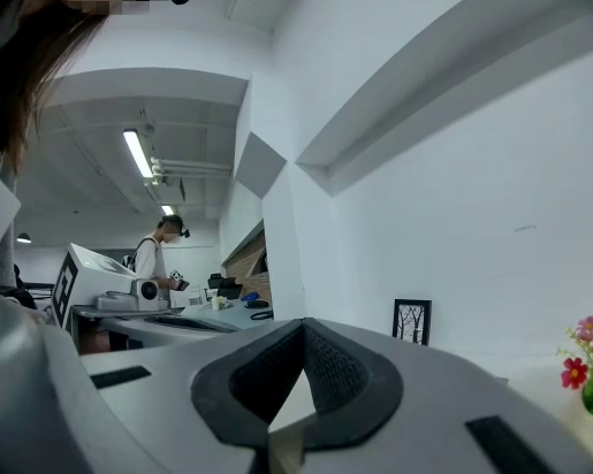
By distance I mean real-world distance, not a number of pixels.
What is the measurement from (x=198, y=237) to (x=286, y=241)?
523.1 cm

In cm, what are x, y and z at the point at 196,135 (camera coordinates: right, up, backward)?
(-151.8, 151.9, -219.5)

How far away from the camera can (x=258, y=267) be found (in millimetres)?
1104

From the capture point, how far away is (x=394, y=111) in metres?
0.437

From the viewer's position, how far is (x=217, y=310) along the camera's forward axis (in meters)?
1.380

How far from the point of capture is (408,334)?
0.398 metres

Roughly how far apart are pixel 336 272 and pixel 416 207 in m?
0.372

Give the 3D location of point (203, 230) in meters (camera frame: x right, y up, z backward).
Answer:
(-2.908, 0.190, -5.081)

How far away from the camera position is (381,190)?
0.519 meters

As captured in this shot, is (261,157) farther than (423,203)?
Yes

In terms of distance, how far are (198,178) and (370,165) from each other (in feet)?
11.691

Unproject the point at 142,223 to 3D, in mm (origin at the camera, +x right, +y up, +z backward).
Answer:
(-4426, 360, -4076)

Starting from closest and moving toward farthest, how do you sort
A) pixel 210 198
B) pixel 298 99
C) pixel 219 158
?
pixel 298 99
pixel 219 158
pixel 210 198

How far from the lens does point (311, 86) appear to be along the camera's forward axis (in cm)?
56.6

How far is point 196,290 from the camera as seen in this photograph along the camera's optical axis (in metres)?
4.712

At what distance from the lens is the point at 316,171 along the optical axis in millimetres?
733

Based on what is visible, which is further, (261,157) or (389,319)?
(261,157)

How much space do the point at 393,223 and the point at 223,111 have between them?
2467 millimetres

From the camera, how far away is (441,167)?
1.129 ft

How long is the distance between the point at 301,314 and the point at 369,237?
1.231 feet

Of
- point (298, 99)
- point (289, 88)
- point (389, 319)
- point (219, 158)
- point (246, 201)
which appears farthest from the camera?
point (219, 158)

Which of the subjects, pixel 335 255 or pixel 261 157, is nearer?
pixel 335 255

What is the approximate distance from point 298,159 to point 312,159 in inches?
2.36
